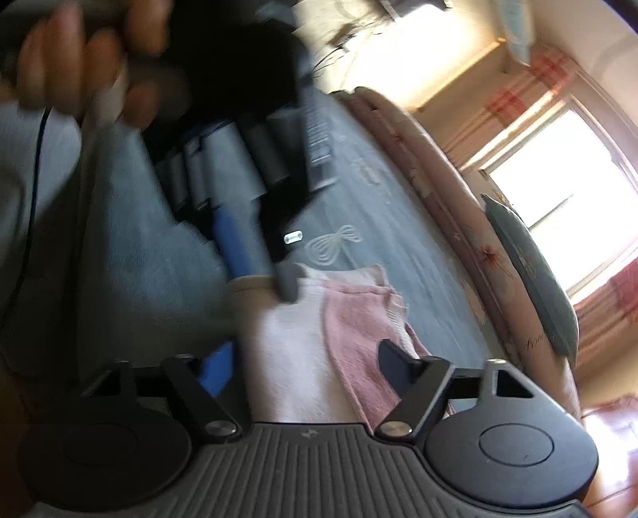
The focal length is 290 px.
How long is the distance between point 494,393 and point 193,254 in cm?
19.3

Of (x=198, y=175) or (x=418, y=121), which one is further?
(x=418, y=121)

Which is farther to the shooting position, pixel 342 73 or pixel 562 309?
pixel 342 73

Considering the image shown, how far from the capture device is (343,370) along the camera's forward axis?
20.4 cm

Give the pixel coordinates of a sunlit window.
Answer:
(558, 191)

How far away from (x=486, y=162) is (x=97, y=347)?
2.858 meters

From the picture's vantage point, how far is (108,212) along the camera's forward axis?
0.166 m

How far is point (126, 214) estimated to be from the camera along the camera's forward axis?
175mm

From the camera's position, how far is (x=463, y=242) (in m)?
0.930

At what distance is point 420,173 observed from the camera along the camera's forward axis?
41.45 inches

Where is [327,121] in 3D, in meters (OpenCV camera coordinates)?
(0.051, -0.404, 0.723)

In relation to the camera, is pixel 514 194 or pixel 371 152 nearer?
pixel 371 152

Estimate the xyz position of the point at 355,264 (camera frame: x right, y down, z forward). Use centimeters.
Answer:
(5.6, -0.9, 35.4)

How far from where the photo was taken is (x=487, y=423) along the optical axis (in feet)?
0.172

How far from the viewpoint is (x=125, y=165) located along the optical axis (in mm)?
196

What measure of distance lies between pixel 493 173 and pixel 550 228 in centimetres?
72.8

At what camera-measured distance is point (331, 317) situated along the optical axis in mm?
228

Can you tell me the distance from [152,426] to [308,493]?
3.7cm
